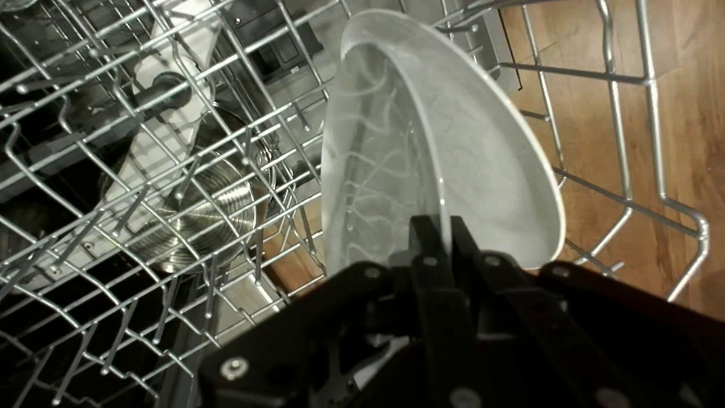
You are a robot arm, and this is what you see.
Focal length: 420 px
the spot at pixel (705, 357) camera range = 4 inches
depth of the spot at pixel (177, 96) = 12 inches
the spot at pixel (150, 374) camera distance = 16 inches
the spot at pixel (674, 179) z-depth = 48 inches
spatial distance the spot at pixel (150, 374) to the spot at pixel (395, 277) = 15 inches
the spot at pixel (395, 277) or the spot at pixel (515, 25) in front = The spot at pixel (395, 277)
depth at the spot at pixel (617, 104) = 11 inches
